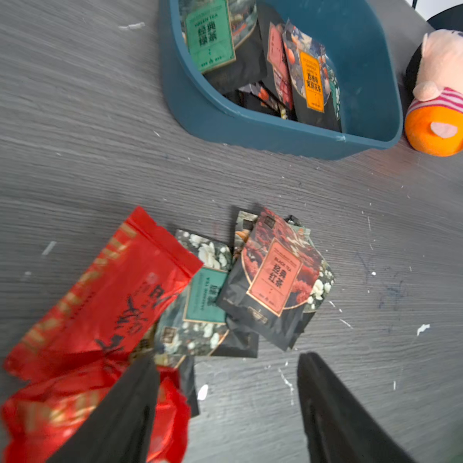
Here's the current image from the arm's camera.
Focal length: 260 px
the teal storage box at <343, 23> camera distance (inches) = 11.2
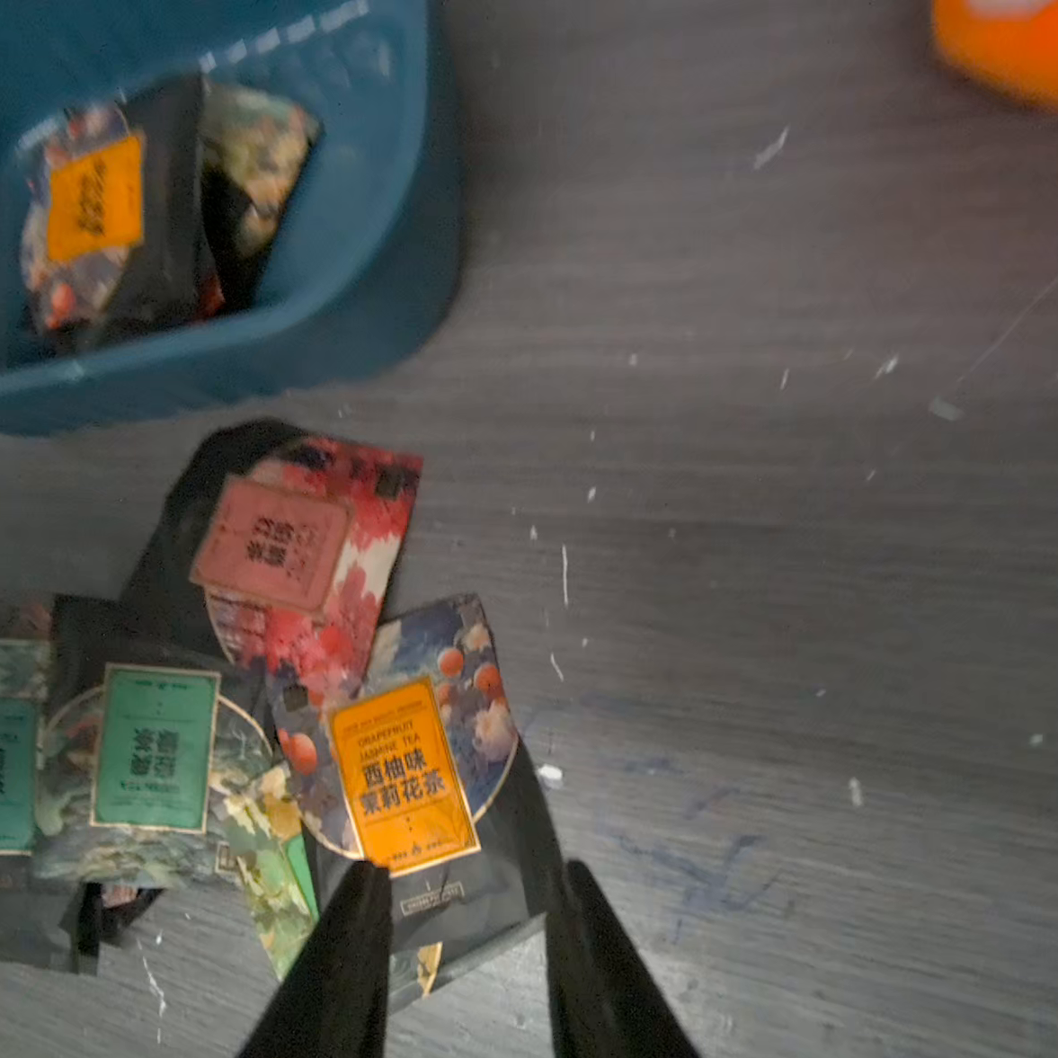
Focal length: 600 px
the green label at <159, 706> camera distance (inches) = 7.9
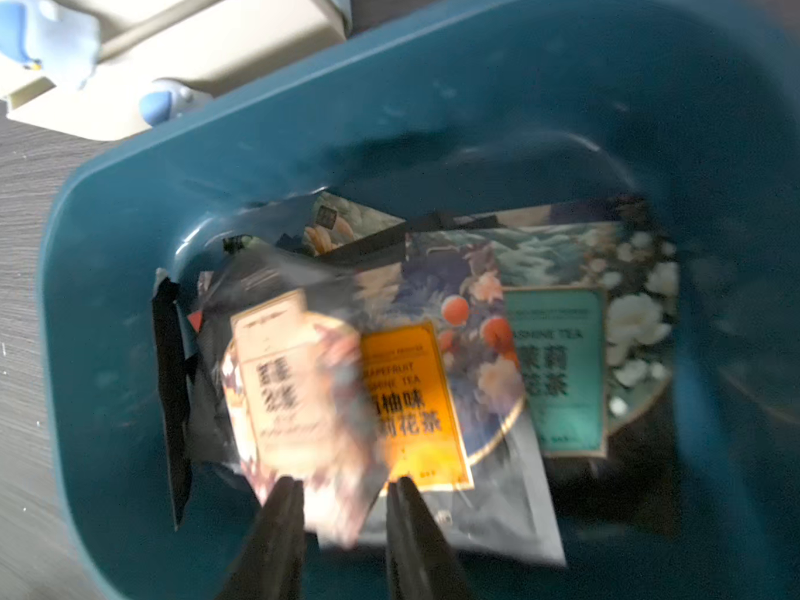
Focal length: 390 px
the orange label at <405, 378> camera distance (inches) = 4.7
